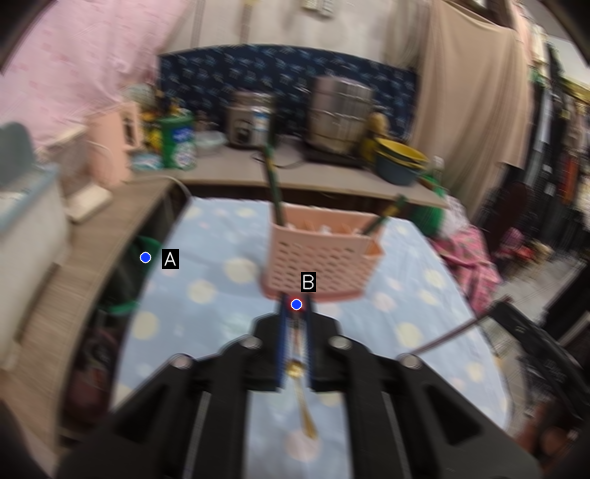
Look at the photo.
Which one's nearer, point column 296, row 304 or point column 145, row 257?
Point column 296, row 304.
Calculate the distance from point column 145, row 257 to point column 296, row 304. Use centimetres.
About 74.7 centimeters.
